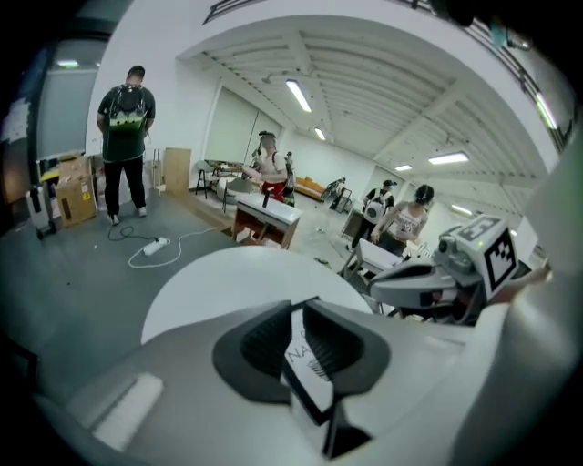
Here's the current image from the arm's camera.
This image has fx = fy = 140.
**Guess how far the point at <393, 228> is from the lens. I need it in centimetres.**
Approximately 135.2 centimetres.

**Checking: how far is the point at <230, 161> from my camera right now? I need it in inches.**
Approximately 143.0 inches.

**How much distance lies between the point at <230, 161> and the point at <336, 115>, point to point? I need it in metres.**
Approximately 3.276 metres.

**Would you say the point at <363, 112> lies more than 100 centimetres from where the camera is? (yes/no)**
Yes.

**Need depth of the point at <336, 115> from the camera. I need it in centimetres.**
Approximately 289.2 centimetres.

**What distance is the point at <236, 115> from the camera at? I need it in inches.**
Approximately 112.1 inches.

